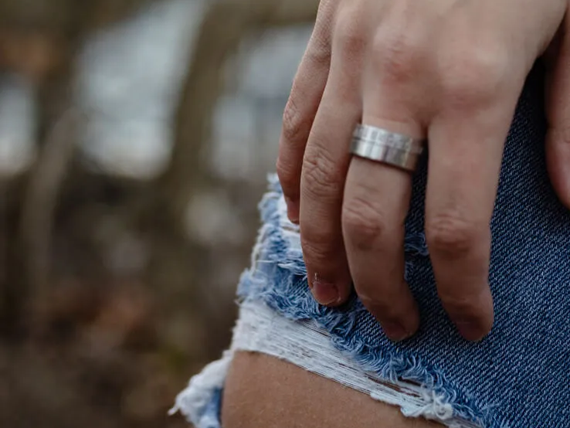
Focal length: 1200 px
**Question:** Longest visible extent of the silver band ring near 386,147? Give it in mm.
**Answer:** 18 millimetres.

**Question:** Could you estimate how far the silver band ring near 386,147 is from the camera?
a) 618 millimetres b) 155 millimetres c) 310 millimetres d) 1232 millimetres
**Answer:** c

